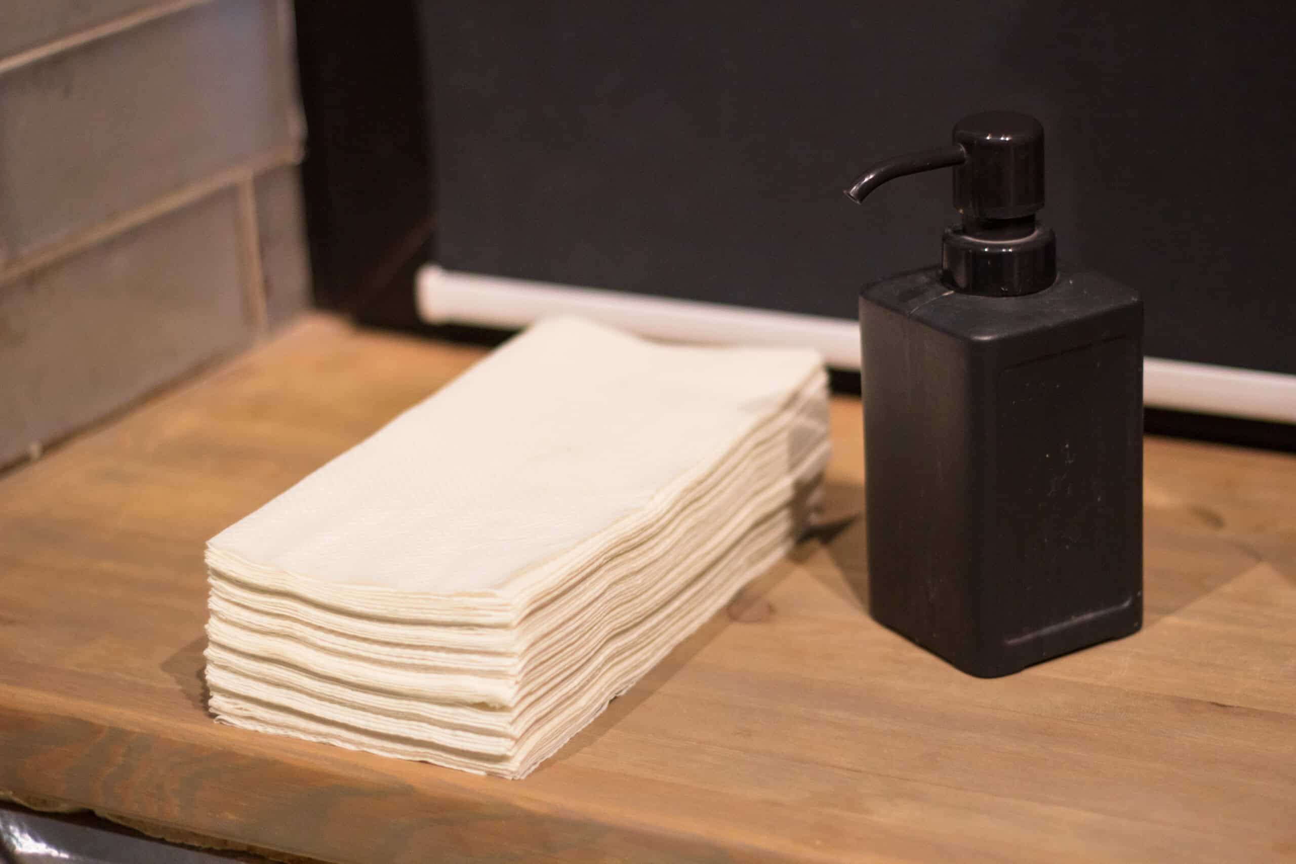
Input: How far apart, point to point, are the black soap dispenser located at (1002, 426) and the top paper towel sheet located at (515, 462)? Report lengths in mm. No need to be exact.
Output: 160
Input: How far apart, point to point, are the black dispenser cap located at (986, 205) and the folded white paper towel located at (514, 547)? Report lengths in mm. No need to be exact.
Output: 174
Input: How far apart, point to point, are the spot at pixel (707, 249) and the spot at pixel (719, 390)? Report lengths in mm. No need to be exact.
Output: 157
